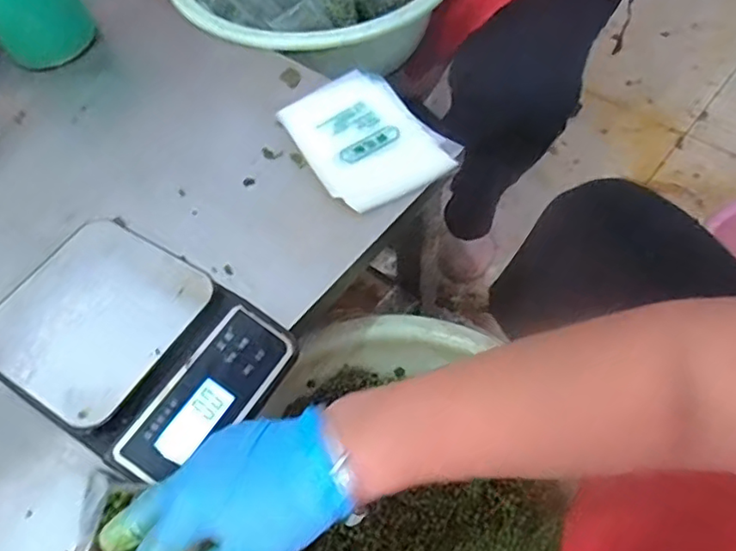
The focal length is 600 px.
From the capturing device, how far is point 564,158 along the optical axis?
3.852 feet

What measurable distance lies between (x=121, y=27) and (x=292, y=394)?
498mm

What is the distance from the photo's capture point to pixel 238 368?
0.454 m

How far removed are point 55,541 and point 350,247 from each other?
0.320 metres

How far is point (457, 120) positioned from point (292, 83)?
0.274m

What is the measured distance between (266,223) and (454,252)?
50.9cm

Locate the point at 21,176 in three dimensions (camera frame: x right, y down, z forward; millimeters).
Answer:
(-366, -104, 628)

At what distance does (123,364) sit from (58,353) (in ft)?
0.168

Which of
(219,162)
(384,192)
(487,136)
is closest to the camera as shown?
(384,192)

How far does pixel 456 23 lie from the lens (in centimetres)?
82.0

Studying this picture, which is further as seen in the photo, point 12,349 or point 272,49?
point 272,49

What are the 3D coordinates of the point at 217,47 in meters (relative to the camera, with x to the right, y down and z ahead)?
(-0.175, -0.265, 0.700)

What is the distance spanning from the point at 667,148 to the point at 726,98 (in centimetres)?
18.2

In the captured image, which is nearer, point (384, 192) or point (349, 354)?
point (384, 192)

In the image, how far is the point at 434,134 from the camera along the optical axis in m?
0.590

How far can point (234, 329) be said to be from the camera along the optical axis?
464 mm

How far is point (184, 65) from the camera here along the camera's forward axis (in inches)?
27.49

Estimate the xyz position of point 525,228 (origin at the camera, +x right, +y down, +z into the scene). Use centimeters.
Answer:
(28.3, -8.5, 108.0)

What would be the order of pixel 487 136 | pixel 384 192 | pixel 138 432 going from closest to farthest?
pixel 138 432
pixel 384 192
pixel 487 136

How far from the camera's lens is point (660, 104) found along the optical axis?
122.4cm

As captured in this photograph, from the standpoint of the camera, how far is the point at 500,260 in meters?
1.033

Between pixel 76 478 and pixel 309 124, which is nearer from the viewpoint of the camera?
pixel 76 478

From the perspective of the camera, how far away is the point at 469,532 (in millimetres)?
533
